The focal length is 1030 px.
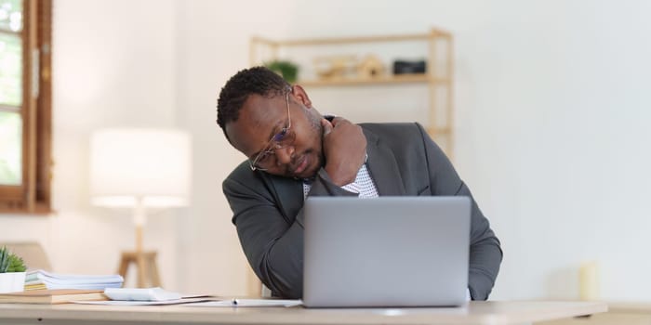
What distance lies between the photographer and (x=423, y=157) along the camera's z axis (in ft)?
8.14

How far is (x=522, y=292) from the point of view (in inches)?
197

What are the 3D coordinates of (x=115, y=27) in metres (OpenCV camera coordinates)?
(-1.09, -0.70, 5.36)

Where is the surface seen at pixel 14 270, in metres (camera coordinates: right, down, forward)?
(-0.68, 0.24, 2.24)

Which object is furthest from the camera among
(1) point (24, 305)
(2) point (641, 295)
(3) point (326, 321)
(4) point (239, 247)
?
(4) point (239, 247)

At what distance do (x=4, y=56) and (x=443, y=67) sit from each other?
6.98ft

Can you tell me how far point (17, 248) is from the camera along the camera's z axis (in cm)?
374

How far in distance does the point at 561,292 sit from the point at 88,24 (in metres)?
2.68

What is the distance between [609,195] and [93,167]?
244 cm

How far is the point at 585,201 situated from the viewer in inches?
193

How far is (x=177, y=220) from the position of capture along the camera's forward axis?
226 inches

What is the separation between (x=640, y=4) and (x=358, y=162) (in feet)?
9.79

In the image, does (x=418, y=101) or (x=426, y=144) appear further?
(x=418, y=101)

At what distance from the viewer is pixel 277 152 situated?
2.29 m

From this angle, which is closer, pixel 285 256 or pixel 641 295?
pixel 285 256

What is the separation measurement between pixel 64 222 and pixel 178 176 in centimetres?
60

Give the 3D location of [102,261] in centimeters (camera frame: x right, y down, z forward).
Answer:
(-113, 50, 521)

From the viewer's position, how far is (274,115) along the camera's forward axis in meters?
2.28

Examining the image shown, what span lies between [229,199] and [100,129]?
289 centimetres

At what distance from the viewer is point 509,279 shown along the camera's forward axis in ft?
16.5

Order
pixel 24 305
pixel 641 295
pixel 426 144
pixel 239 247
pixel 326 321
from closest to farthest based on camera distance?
1. pixel 326 321
2. pixel 24 305
3. pixel 426 144
4. pixel 641 295
5. pixel 239 247

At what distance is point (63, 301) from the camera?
2.05 metres

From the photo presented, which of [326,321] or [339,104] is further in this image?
[339,104]
